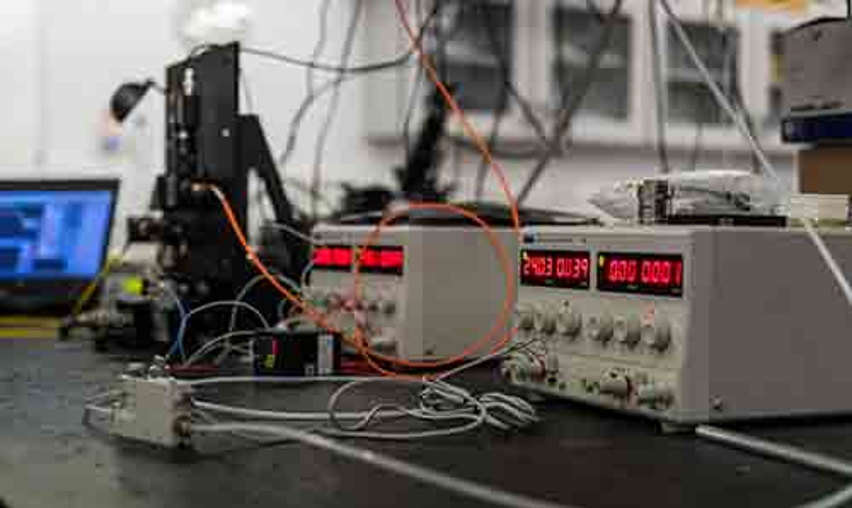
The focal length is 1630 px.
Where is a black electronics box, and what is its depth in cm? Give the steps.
Pixel: (299, 353)
Opposite edges: (254, 357), (339, 352)
Apparent span = √((339 - 254)² + (357 - 352)²) = 85 px
Actual span ≈ 11.0 cm
Depth = focal length × actual span / apparent span = 1630 × 11.0 / 85 = 210.9 cm
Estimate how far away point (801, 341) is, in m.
1.762
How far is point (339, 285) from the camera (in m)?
2.385
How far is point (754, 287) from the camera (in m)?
1.732
